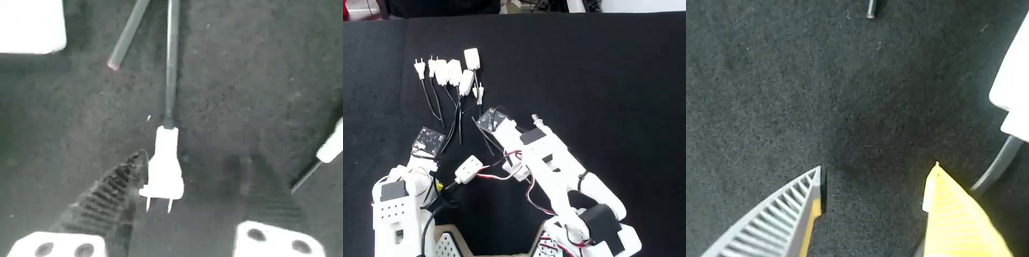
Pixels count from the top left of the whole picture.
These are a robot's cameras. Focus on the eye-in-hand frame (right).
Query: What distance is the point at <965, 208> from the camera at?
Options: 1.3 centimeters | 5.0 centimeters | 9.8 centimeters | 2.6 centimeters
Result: 9.8 centimeters
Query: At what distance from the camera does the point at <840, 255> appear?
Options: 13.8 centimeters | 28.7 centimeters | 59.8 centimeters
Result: 13.8 centimeters
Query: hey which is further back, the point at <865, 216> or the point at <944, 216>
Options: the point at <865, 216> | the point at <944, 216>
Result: the point at <865, 216>
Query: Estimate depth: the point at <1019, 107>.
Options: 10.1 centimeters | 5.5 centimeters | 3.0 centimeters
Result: 10.1 centimeters
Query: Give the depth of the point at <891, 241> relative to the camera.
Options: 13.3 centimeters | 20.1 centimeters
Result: 13.3 centimeters
